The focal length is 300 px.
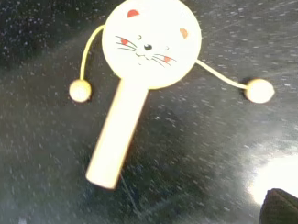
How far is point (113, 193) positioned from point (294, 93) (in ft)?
0.35

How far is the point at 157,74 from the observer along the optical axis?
0.487 feet

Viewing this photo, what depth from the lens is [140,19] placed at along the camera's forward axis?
0.496ft

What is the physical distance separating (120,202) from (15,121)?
73 mm

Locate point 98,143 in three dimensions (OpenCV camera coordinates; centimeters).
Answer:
(-2.5, 1.6, 14.7)

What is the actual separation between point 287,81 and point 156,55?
68mm

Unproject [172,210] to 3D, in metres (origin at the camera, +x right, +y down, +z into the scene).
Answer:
(0.012, 0.050, 0.157)

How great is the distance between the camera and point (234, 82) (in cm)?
15.6

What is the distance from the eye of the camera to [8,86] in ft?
0.54

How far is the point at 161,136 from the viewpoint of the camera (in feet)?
0.52

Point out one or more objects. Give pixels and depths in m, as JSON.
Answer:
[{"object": "wooden rattle drum", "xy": [135, 86], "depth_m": 0.148}]

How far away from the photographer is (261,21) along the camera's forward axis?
16.0 centimetres

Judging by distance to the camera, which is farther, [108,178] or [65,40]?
[65,40]

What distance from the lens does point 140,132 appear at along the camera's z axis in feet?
0.52

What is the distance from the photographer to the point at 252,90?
15.2 cm
